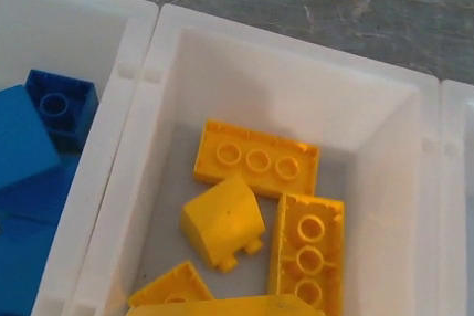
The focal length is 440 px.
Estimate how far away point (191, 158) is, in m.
0.236
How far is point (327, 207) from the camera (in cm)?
21.8
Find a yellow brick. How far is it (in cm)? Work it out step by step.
Pixel: (278, 166)
Opposite edges: (199, 148), (316, 176)
Size in the image = √((316 - 199)² + (176 - 148)²) = 120 px
Actual size ≈ 6.4 cm
Depth = focal length · actual size / size in the image = 440 · 6.4 / 120 = 23.5 cm
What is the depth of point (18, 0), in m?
0.171
